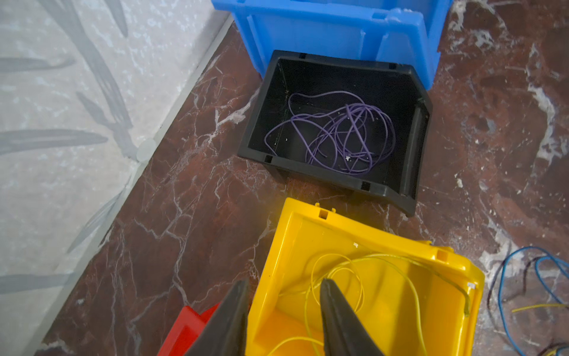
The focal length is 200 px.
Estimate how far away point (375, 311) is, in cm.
20.7
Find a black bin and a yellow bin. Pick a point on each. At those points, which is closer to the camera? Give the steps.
Black bin: pixel (388, 85), depth ≈ 20.3 cm
Yellow bin: pixel (315, 233), depth ≈ 23.7 cm
Depths: 20.3 < 23.7
Closer to the camera: black bin
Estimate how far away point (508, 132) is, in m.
0.227
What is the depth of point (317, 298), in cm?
22.0
